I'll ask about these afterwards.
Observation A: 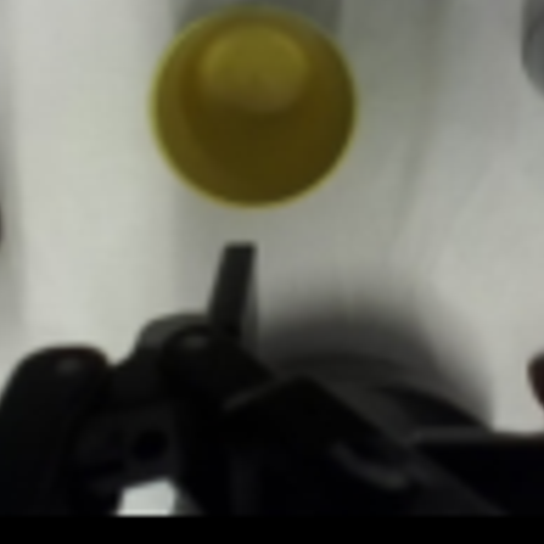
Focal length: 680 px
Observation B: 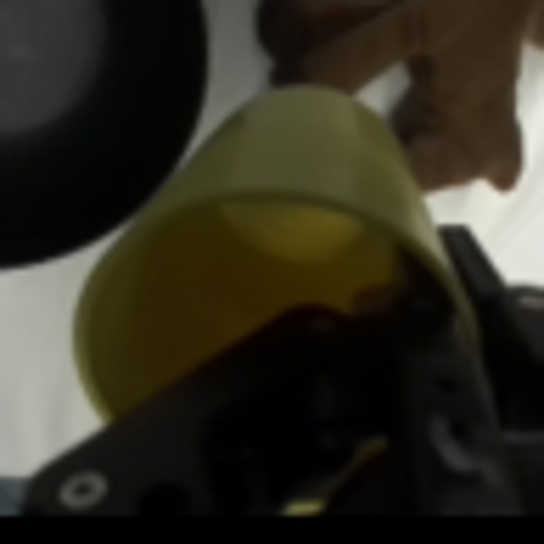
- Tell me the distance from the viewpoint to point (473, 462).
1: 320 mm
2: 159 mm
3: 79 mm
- 3
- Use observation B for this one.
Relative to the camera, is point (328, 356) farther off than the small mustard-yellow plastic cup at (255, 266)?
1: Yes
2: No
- 2
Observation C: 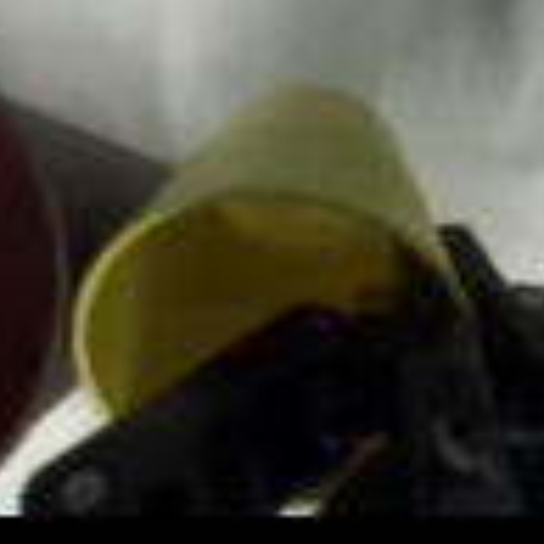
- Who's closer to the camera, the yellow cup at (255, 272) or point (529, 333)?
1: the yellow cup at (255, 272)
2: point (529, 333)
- 2
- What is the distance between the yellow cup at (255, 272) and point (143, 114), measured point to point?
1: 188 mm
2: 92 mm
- 2
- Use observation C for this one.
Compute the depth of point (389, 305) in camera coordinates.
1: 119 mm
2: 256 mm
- 1
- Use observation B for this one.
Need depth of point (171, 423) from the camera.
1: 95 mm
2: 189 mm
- 1
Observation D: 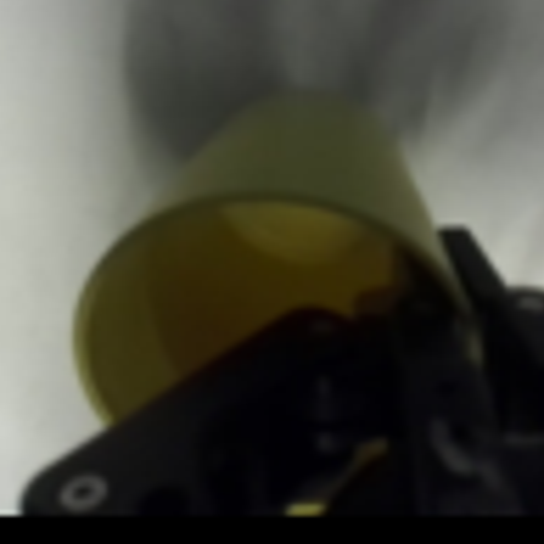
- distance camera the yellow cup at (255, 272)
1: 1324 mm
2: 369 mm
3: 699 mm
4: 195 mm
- 4
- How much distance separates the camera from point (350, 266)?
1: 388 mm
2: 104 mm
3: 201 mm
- 3
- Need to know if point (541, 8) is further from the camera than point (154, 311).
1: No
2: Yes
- 2
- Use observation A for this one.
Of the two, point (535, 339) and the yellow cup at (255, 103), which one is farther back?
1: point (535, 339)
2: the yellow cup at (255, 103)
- 1
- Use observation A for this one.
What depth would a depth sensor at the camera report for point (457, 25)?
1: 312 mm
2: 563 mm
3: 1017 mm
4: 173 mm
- 1
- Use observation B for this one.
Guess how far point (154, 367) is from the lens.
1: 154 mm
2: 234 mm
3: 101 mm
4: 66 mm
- 1
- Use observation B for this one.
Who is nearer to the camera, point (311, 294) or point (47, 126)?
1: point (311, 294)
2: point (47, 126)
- 1
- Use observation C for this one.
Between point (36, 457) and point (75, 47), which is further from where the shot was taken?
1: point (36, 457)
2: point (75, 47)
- 1
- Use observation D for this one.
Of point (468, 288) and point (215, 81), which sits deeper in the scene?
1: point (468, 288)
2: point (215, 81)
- 2
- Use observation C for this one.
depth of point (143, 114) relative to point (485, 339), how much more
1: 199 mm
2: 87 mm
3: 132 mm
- 3
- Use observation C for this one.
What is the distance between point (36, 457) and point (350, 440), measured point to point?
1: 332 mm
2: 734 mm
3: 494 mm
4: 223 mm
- 4
